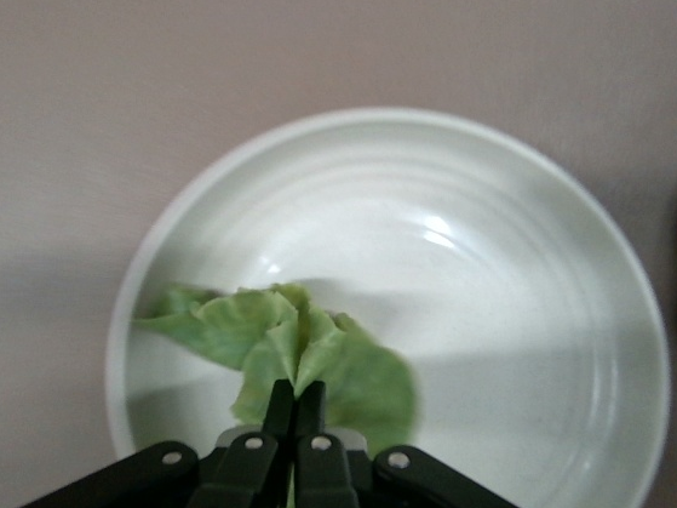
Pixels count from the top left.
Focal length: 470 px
**Question:** What's the spatial distance between the beige plate seen at [423, 130] and the surface at [15, 361] (millimetres)?
**Answer:** roughly 202 millimeters

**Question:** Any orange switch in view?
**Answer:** no

**Question:** Does the photo show a green lettuce leaf?
**Answer:** yes

